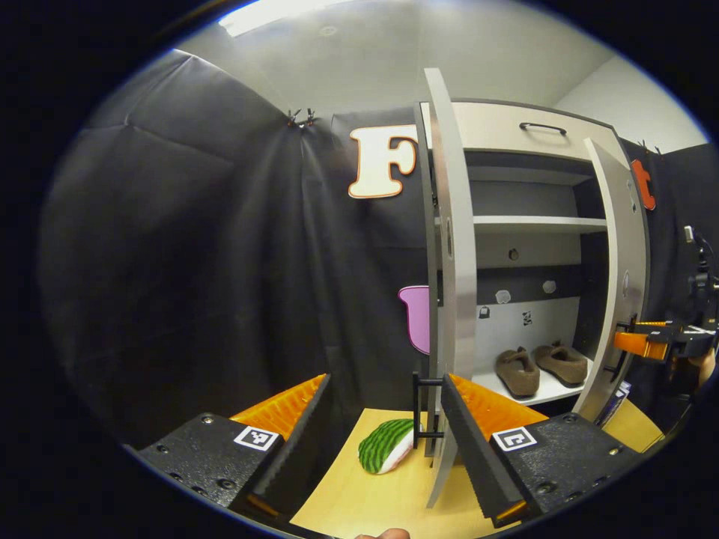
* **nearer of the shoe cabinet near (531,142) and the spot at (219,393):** The shoe cabinet near (531,142).
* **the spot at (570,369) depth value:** 0.353 m.
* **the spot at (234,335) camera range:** 0.460 m.
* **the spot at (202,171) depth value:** 0.392 m.
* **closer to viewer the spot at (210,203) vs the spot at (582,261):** The spot at (210,203).
